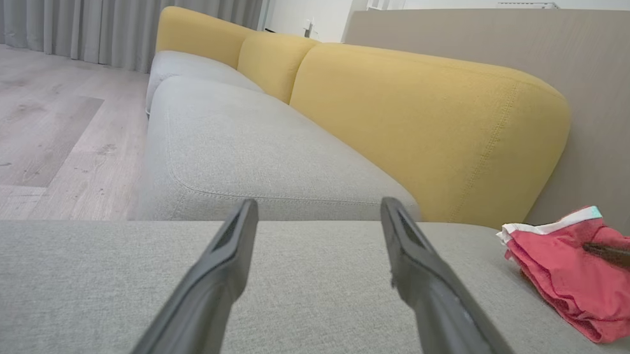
[request] Estimate the camera's range to the surface at (291, 275). Report lengths in millimeters.
[reply] 269 mm
[request] Estimate the camera's range to the yellow back cushion @ (419, 125). Report lengths in millimeters.
[reply] 814 mm
[request] Estimate the camera's range to the surface at (353, 101). Report lengths in millimeters.
[reply] 1094 mm
